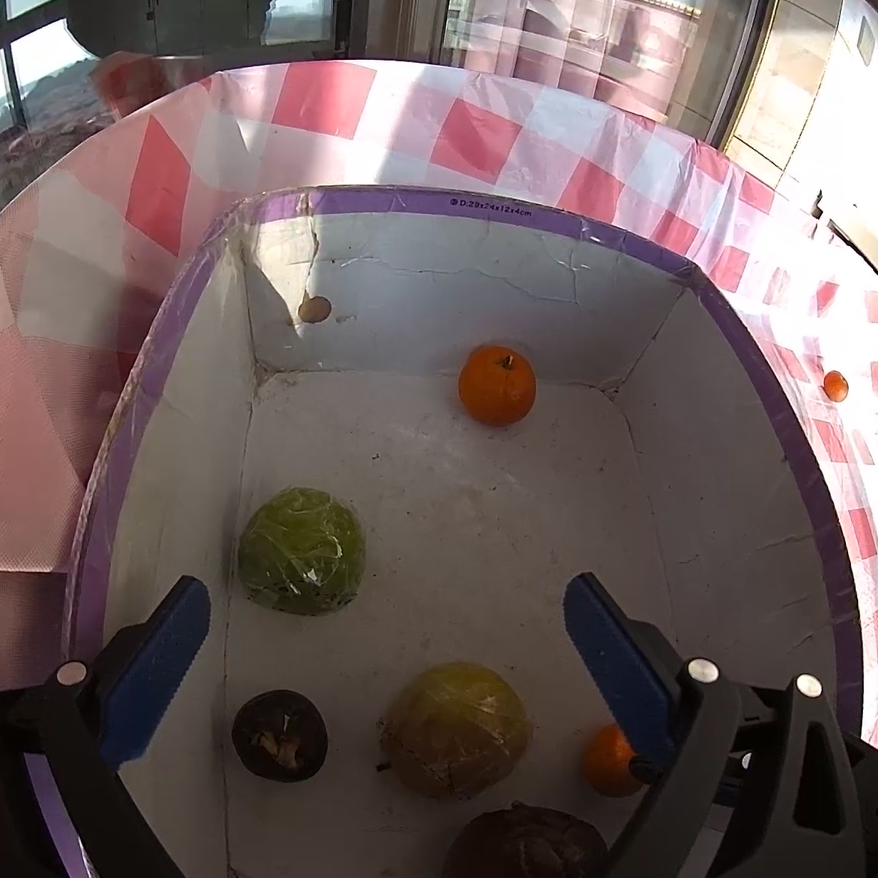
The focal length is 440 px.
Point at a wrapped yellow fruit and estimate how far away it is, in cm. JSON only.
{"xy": [456, 727], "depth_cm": 14.6}
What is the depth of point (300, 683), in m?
0.176
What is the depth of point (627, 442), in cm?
25.5
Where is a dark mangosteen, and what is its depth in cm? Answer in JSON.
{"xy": [279, 734], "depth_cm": 14.5}
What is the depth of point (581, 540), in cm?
22.1
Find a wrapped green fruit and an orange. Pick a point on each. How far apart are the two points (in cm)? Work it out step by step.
Wrapped green fruit: at (302, 550), depth ≈ 17.6 cm
Orange: at (496, 386), depth ≈ 22.8 cm
Difference in the image plane ≈ 12.0 cm
Depth difference = 22.8 - 17.6 = 5.2 cm
Straight-line distance = √(difference in the image plane² + depth difference²) = √(12.0² + 5.2²) = 13.1 cm
